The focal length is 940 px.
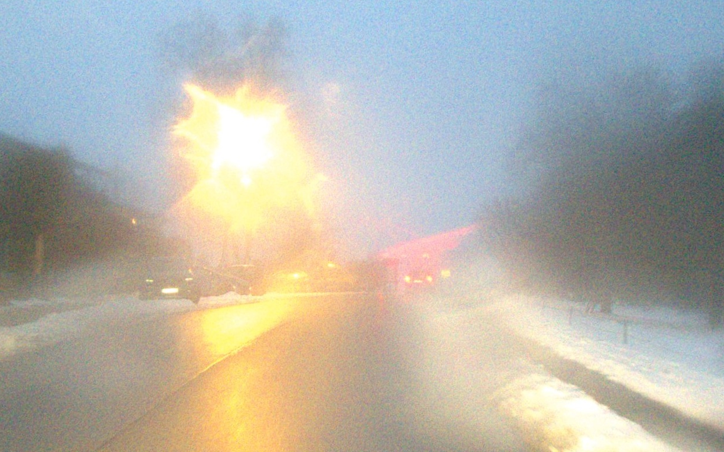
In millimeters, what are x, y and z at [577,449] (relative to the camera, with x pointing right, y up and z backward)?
(1588, -1578, -6959)

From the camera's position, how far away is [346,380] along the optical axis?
38.1 ft

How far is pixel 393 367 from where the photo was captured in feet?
42.3

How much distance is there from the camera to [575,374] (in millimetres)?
11370

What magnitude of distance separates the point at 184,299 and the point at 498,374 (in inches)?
710

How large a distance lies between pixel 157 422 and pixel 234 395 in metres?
1.97

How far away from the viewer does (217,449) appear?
24.6ft

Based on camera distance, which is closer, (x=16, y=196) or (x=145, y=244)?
(x=16, y=196)

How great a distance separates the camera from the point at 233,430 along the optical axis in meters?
8.08

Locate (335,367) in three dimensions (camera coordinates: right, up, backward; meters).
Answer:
(-0.37, -1.86, -12.95)

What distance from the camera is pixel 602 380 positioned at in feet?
36.1

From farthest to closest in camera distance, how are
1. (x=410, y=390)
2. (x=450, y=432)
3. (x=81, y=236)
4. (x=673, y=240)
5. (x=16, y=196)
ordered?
(x=81, y=236) → (x=673, y=240) → (x=16, y=196) → (x=410, y=390) → (x=450, y=432)

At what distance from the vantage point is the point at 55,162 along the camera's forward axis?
27.4 metres

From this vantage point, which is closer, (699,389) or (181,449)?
(181,449)

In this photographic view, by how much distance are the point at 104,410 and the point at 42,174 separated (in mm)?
19204

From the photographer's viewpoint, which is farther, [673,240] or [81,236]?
[81,236]

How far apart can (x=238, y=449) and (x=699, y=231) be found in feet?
87.4

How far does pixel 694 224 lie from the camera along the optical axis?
30.4 metres

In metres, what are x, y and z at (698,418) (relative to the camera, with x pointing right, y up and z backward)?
(2.99, -1.63, -8.41)

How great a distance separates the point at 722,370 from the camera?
1167cm

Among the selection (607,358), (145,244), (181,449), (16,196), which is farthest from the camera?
(145,244)

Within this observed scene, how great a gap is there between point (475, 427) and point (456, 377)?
341cm

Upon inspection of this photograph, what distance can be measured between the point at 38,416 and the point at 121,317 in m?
12.9
